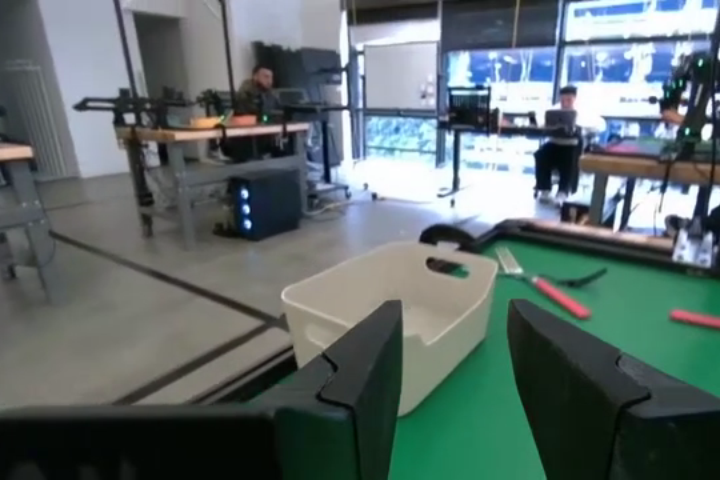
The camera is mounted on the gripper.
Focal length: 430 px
Question: In the photo, does the white bin @ (328, 300) appear to the left of the hand?
[A] No
[B] Yes
Answer: [B]

Question: How far ahead of the fingertips, along the gripper's axis, is the white bin @ (328, 300)?
[A] 29.5 centimetres
[B] 14.2 centimetres
[C] 6.8 centimetres
[D] 61.5 centimetres
Answer: [A]

